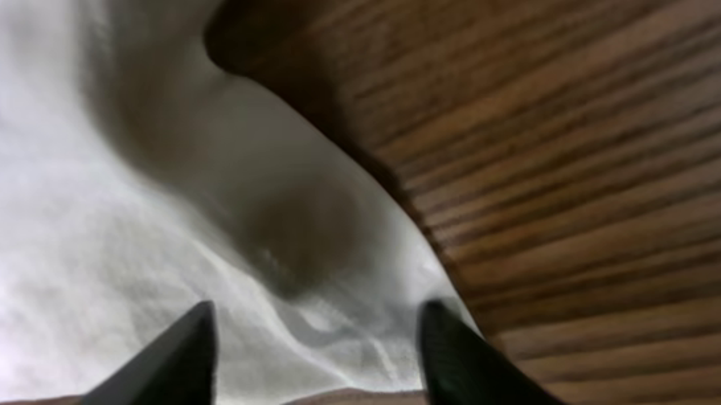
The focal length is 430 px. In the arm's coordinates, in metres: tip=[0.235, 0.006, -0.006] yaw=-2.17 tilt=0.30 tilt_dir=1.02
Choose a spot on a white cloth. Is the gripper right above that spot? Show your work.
White cloth: at (130, 192)
Going straight down, the gripper lands at: (328, 320)
Gap right in the image ≈ -0.050 m
Gap up in the image ≈ 0.023 m
Image right, in the arm's axes = (cos(yaw), sin(yaw)) = (cos(-2.17), sin(-2.17)) = (-0.564, -0.826)
Image up, in the arm's axes = (-sin(yaw), cos(yaw)) = (0.826, -0.564)
Move = gap right × image right + gap up × image up = -0.050 × (-0.564, -0.826) + 0.023 × (0.826, -0.564) = (0.047, 0.028) m
Goal = tip + move = (0.235, 0.006) + (0.047, 0.028) = (0.282, 0.034) m
Distance to move = √(0.047² + 0.028²) = 0.055 m
Lined up (within 0.02 m)? 0.055 ≥ 0.02, so no
